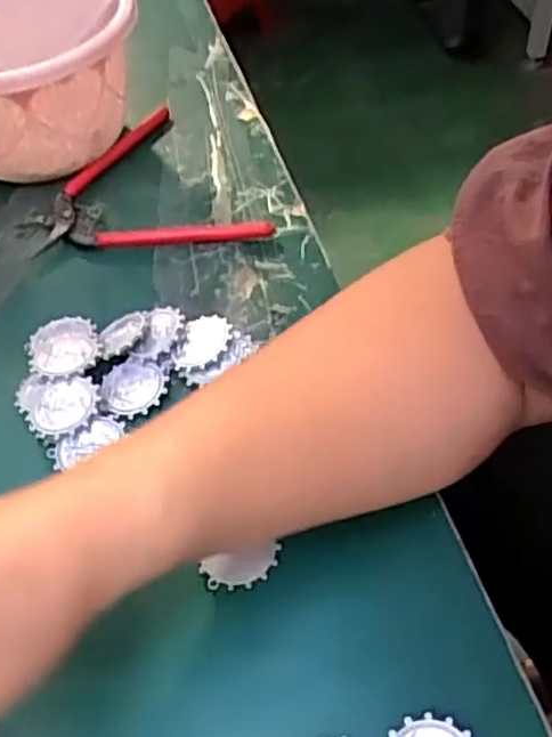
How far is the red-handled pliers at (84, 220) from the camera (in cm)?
47.5
